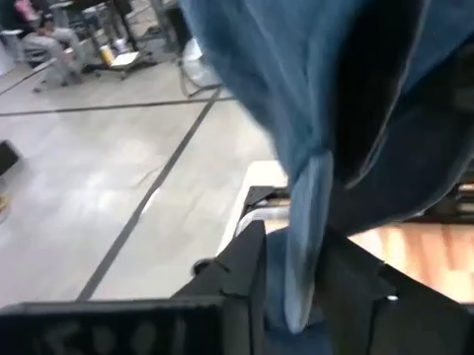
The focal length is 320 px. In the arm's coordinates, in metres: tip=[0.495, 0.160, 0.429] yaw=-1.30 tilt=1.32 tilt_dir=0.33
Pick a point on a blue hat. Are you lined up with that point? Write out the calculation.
Blue hat: at (301, 227)
Going straight down, the gripper lands at: (292, 236)
Offset right in the image: about 0.004 m
Offset up in the image: about -0.012 m (as if seen from straight overhead; perspective puts the point's pixel above the landing spot)
Image right, in the arm's axes = (cos(yaw), sin(yaw)) = (cos(-1.30), sin(-1.30)) = (0.267, -0.964)
Image up, in the arm's axes = (-sin(yaw), cos(yaw)) = (0.964, 0.267)
Move = offset right * image right + offset up * image up = 0.004 * (0.267, -0.964) + (-0.012) * (0.964, 0.267) = (-0.011, -0.007) m
Goal = tip + move = (0.495, 0.160) + (-0.011, -0.007) = (0.484, 0.153) m
Distance to move = sqrt((-0.011)^2 + (-0.007)^2) = 0.013 m
Lined up (within 0.02 m)? 0.013 < 0.02, so yes
